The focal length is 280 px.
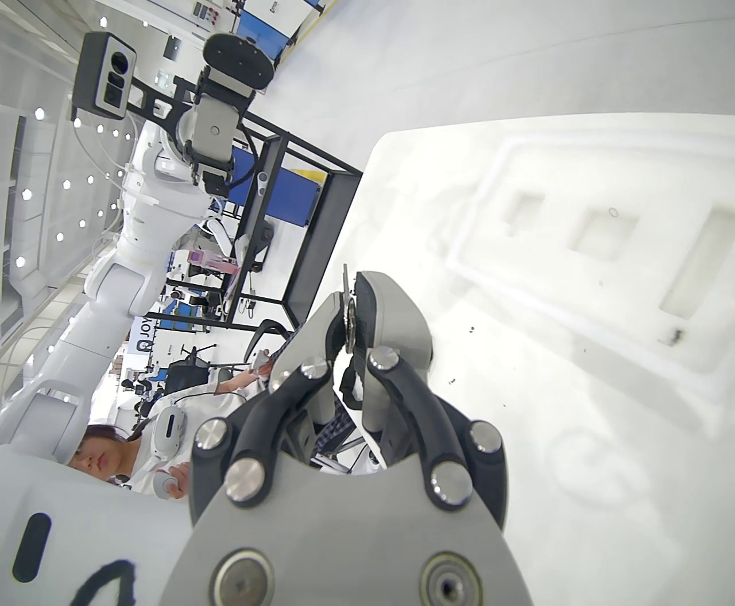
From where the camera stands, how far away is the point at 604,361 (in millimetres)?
263

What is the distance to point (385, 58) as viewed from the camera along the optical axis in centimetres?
193.9

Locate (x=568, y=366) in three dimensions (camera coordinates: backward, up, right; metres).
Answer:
(-0.288, -0.083, 0.232)

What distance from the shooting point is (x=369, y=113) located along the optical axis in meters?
1.942

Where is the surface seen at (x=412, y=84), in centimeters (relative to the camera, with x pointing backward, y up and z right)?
(-160.9, 125.6, 33.3)

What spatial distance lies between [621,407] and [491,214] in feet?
0.850

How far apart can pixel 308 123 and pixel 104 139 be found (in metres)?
3.621

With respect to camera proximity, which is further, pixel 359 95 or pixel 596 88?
pixel 359 95

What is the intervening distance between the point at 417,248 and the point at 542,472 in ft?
1.224

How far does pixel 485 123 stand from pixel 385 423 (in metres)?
0.509

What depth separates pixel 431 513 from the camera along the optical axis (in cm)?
5.3

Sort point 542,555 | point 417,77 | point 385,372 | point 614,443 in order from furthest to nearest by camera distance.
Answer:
point 417,77
point 542,555
point 614,443
point 385,372

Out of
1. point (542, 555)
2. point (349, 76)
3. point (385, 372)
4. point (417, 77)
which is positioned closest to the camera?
point (385, 372)

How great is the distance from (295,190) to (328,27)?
8.985 ft

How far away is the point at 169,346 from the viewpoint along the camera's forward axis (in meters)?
3.947

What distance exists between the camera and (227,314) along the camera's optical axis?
1062 mm

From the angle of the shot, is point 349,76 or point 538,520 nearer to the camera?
point 538,520

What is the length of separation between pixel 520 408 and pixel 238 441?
355mm

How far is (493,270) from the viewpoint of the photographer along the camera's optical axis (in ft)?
1.126

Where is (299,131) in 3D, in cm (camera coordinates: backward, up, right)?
(-309.5, 183.1, -67.2)

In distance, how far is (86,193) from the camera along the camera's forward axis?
162.72 inches

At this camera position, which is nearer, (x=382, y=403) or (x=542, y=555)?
(x=382, y=403)

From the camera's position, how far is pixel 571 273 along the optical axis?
0.908ft
